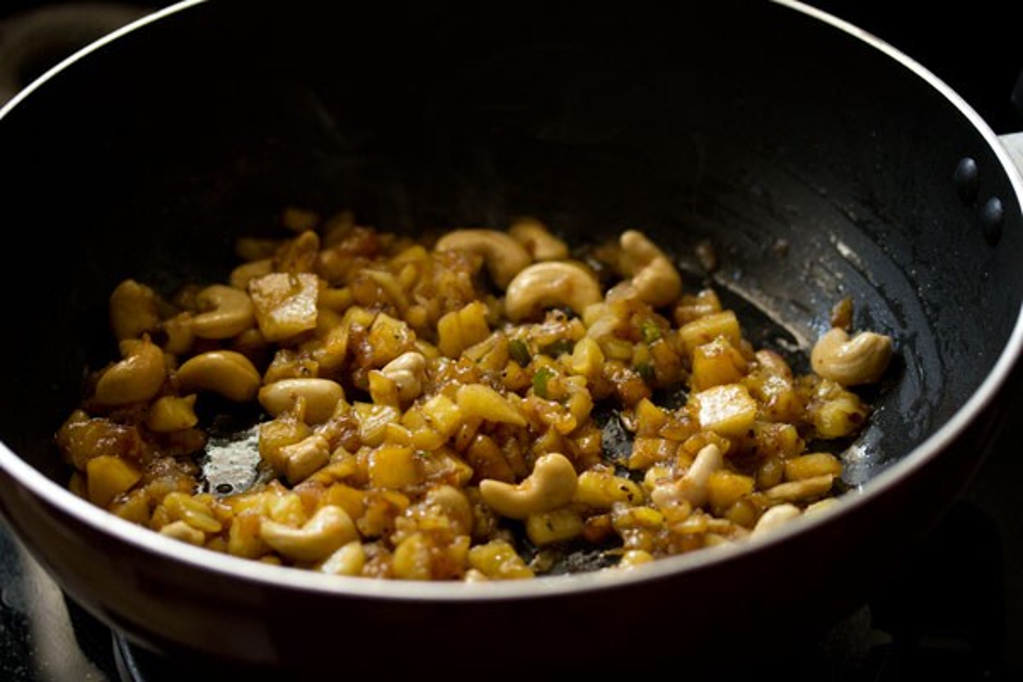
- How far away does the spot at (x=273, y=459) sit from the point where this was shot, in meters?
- 0.481 meters.
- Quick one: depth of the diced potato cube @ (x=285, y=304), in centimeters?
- 51.8 centimeters.
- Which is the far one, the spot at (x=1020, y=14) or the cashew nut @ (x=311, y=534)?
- The spot at (x=1020, y=14).
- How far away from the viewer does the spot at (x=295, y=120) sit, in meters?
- 0.555 meters.
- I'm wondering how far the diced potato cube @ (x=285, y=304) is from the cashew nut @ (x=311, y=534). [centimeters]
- 10.0 centimeters.
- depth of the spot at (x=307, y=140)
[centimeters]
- 55.8 centimeters.
